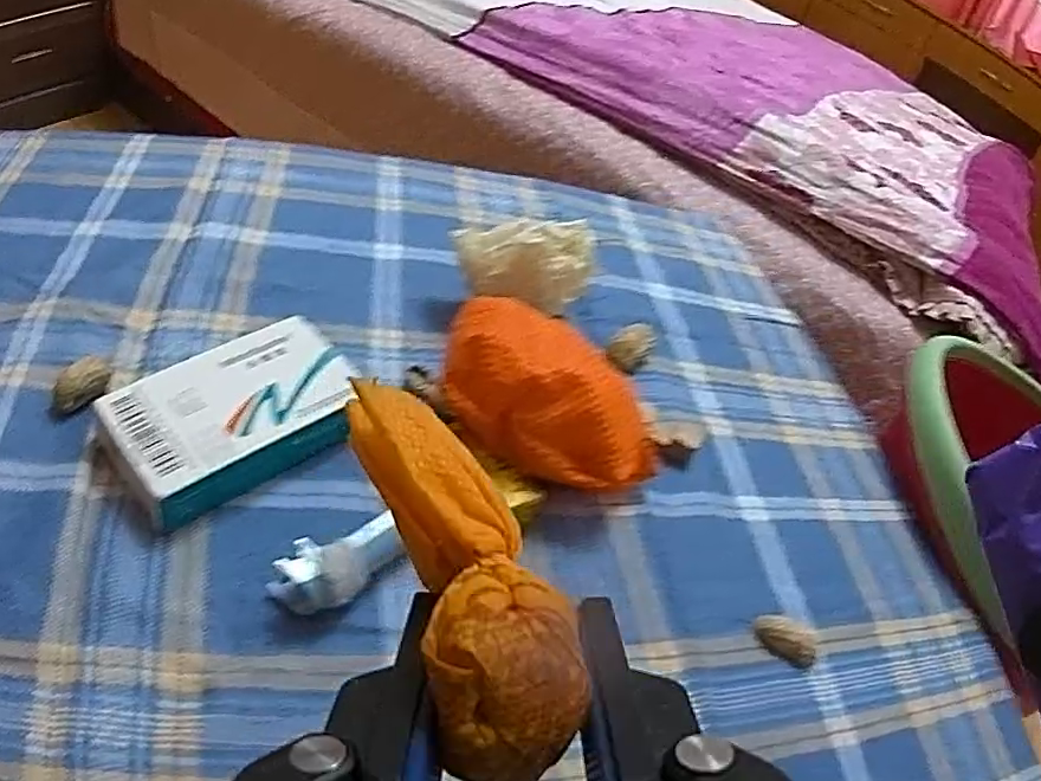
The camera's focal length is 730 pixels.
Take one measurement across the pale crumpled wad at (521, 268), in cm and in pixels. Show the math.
Physical size: about 6.3 cm
Endpoints: (461, 268), (594, 268)
Apparent size = 594 - 461 = 133 px
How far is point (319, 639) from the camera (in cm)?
20.8
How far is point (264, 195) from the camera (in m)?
0.360
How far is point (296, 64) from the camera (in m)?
1.018
